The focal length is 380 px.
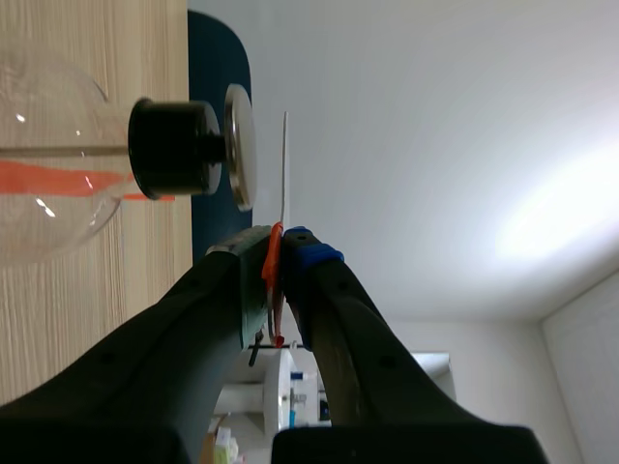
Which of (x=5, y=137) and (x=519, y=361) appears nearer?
(x=5, y=137)

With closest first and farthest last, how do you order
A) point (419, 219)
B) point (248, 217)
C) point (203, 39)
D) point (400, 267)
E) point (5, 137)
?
1. point (5, 137)
2. point (203, 39)
3. point (248, 217)
4. point (419, 219)
5. point (400, 267)

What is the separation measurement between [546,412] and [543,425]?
0.08m

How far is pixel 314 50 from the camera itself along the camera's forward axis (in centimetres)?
99.8

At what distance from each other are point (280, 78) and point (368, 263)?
1.07 meters

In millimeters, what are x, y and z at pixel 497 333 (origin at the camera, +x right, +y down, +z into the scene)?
(1200, 688, 2467)

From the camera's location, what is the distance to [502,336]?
2.46m

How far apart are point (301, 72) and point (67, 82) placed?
0.99 meters

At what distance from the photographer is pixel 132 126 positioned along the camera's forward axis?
133mm

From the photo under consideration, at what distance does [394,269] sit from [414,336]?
80.0 centimetres

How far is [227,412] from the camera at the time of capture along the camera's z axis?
6.981 ft

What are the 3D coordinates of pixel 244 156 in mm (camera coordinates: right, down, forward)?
(-26, -27, 137)

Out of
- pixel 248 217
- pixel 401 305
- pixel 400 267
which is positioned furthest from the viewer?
pixel 401 305

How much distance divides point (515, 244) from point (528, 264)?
232 mm

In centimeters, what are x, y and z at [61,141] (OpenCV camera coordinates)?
(-8.7, -3.0, 12.8)

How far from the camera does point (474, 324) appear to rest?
2505mm

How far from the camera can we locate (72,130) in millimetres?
129

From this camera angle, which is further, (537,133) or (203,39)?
(537,133)

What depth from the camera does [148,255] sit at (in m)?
0.40

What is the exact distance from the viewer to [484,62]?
1.02 m

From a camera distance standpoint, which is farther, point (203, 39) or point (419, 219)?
point (419, 219)

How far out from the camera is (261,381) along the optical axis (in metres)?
2.29

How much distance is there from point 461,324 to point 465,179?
1.46m
